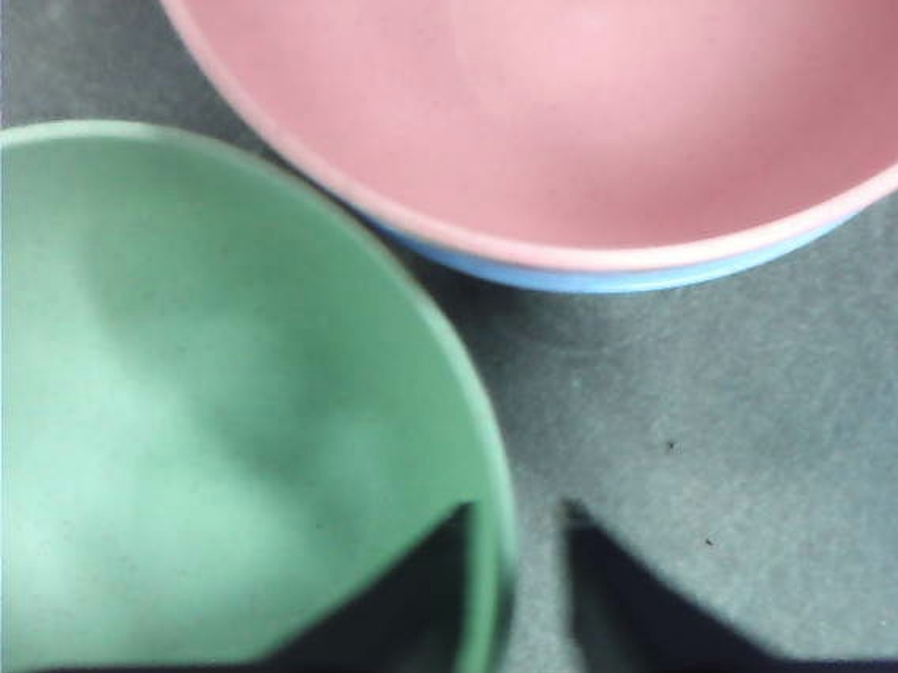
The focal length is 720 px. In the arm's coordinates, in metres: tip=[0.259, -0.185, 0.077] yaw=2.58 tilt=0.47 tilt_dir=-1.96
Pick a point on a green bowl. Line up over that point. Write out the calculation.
Green bowl: at (207, 427)
Spot straight below the gripper: (523, 552)
Offset right in the picture ≈ -0.092 m
Offset up in the picture ≈ 0.025 m
Picture right, in the arm's axes = (cos(yaw), sin(yaw)) = (cos(2.58), sin(2.58)) = (-0.846, 0.533)
Picture up, in the arm's axes = (-sin(yaw), cos(yaw)) = (-0.533, -0.846)
Move = offset right × picture right + offset up × picture up = -0.092 × (-0.846, 0.533) + 0.025 × (-0.533, -0.846) = (0.065, -0.070) m
Target = tip + move = (0.259, -0.185) + (0.065, -0.070) = (0.324, -0.255) m
Length of the move = √(0.065² + (-0.070)²) = 0.096 m
Already lined up (within 0.02 m)? 0.096 ≥ 0.02, so no
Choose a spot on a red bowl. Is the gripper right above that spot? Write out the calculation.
Red bowl: at (601, 112)
Spot straight below the gripper: (523, 552)
Offset right in the picture ≈ 0.016 m
Offset up in the picture ≈ 0.104 m
Picture right, in the arm's axes = (cos(yaw), sin(yaw)) = (cos(2.58), sin(2.58)) = (-0.846, 0.533)
Picture up, in the arm's axes = (-sin(yaw), cos(yaw)) = (-0.533, -0.846)
Move = offset right × picture right + offset up × picture up = 0.016 × (-0.846, 0.533) + 0.104 × (-0.533, -0.846) = (-0.069, -0.079) m
Target = tip + move = (0.259, -0.185) + (-0.069, -0.079) = (0.190, -0.264) m
Length of the move = √((-0.069)² + (-0.079)²) = 0.105 m
Lined up (within 0.02 m)? 0.105 ≥ 0.02, so no
